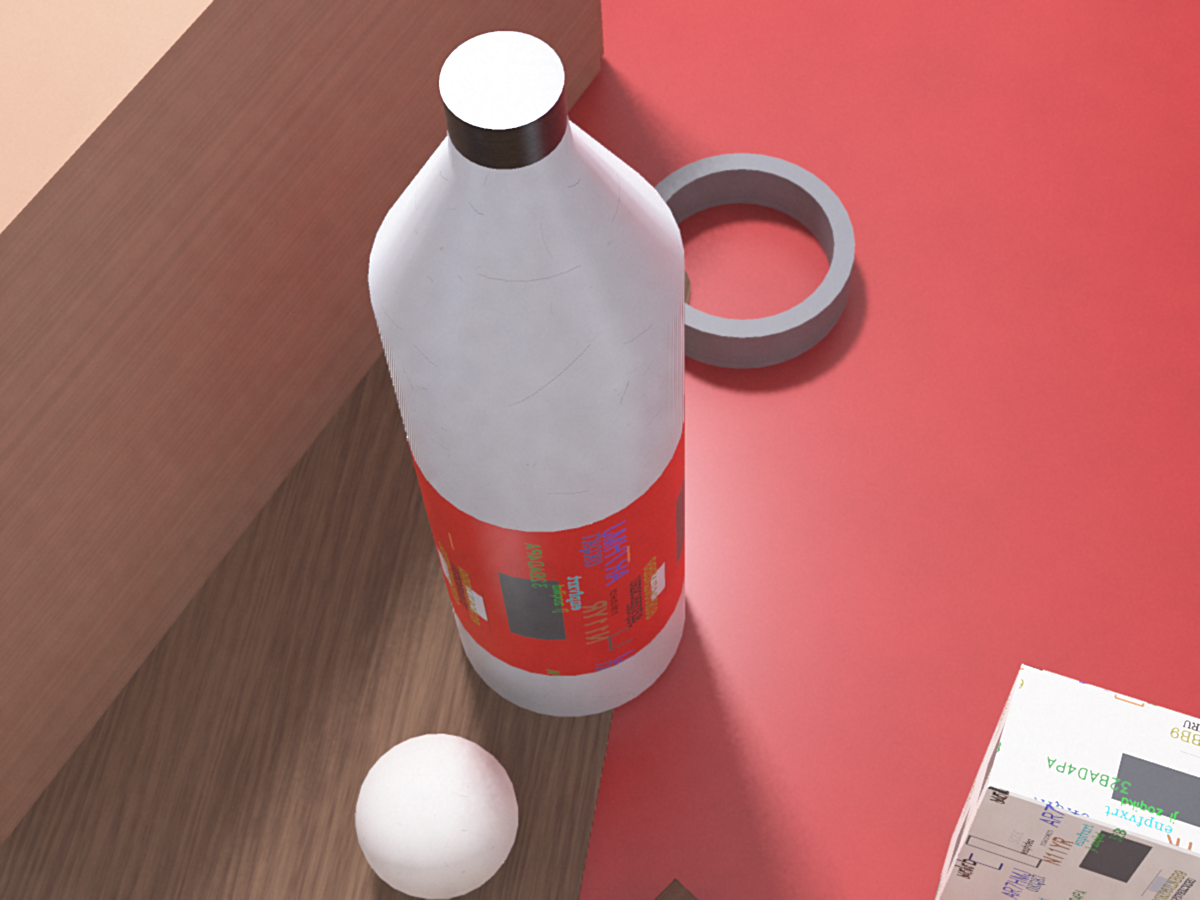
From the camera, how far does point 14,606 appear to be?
2.031ft

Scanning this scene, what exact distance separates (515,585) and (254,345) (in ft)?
0.496

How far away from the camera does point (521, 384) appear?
496 millimetres

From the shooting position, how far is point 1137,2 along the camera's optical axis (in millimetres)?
862

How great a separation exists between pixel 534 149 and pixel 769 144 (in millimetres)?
393

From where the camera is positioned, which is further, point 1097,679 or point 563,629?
point 1097,679

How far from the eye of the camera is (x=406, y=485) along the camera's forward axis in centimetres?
75.2

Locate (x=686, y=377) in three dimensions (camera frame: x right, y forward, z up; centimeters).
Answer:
(3.6, 77.4, 3.0)

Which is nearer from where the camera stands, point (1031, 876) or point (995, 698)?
point (1031, 876)

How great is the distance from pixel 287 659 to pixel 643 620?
0.152 m

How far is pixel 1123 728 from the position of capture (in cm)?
52.3

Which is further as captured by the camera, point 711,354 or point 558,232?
point 711,354

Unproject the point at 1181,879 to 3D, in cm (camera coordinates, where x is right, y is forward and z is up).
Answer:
(16.3, 52.3, -12.0)

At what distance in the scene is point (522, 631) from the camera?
636 mm

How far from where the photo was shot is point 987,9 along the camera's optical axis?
0.864 meters

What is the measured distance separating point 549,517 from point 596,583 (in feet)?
0.176

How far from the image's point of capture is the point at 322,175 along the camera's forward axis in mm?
670
